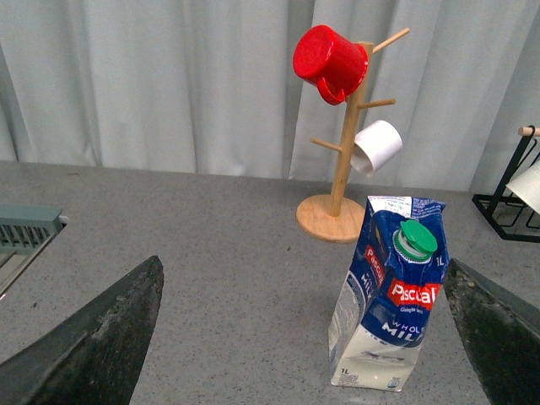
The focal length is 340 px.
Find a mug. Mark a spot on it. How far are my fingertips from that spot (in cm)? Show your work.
Where the fingertips would meet: at (303, 268), depth ≈ 10.2 cm
Mug: at (329, 61), depth ≈ 39.2 cm
Ahead = object depth − fingertip depth = 39.2 − 10.2 = 29.0 cm
Right of the fingertips ≈ 6.0 cm
Down from the fingertips ≈ -19.0 cm
Distance = √(ahead² + right² + down²) = √(29.0² + 6.0² + (-19.0)²) = 35.2 cm
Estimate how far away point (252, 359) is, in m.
0.377
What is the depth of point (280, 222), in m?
0.594
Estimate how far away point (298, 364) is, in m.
0.375
